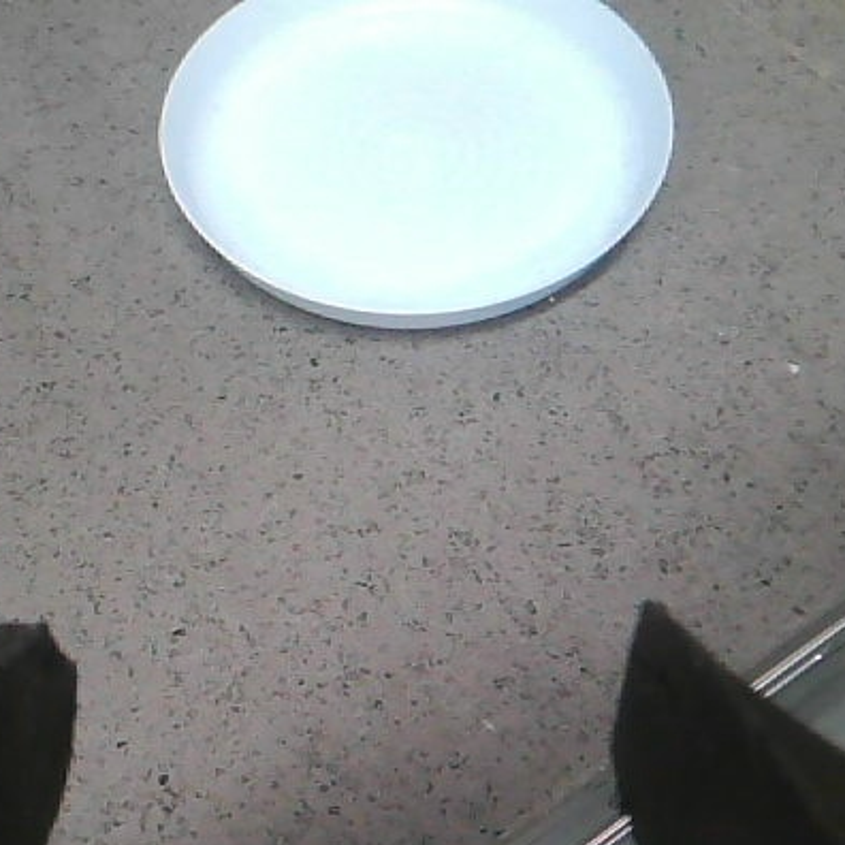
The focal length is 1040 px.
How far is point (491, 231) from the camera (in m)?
0.37
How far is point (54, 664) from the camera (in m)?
0.11
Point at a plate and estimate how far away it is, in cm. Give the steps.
Position in the image: (402, 161)
Opposite edges: (163, 164), (666, 164)
Size in pixels = 666 - 163 = 503 px
Real size ~ 17.7 cm
Depth = focal length * real size / size in pixels = 1040 * 17.7 / 503 = 36.6 cm
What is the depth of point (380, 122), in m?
0.40
